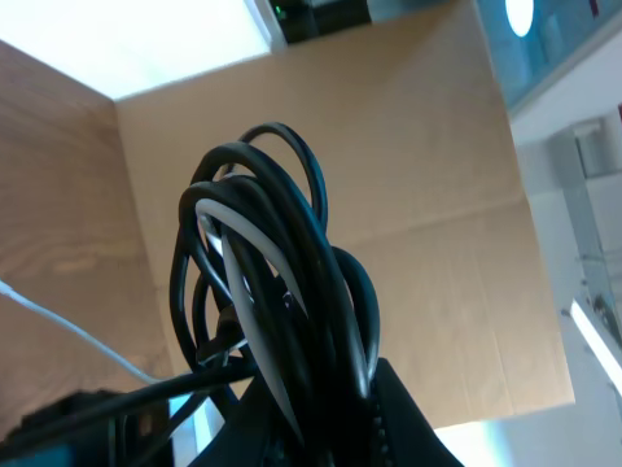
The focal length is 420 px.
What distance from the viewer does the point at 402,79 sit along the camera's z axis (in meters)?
0.805

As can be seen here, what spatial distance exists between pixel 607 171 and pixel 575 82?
3.614ft

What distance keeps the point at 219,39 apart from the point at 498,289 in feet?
2.271

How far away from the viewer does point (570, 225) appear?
2.857m

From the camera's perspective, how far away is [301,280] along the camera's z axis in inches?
3.11

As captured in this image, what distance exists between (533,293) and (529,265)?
0.176 ft

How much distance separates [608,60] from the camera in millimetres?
1493

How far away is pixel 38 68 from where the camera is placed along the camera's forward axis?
0.702 m

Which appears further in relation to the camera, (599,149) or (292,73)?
(599,149)

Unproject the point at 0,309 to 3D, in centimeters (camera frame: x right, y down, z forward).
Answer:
(-38.2, 9.4, 53.0)

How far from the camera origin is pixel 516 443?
280.3 centimetres

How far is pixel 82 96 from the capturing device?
2.645 ft

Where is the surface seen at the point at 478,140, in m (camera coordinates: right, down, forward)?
(0.317, -0.175, 0.780)

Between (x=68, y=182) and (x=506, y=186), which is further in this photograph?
(x=506, y=186)

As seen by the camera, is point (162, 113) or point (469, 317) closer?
point (469, 317)

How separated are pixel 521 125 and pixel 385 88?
6.529ft

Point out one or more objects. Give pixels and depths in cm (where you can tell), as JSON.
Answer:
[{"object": "brown cardboard wall", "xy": [430, 195], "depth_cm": 79.3}, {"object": "white cord", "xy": [252, 234]}]

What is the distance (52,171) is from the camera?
2.225 feet
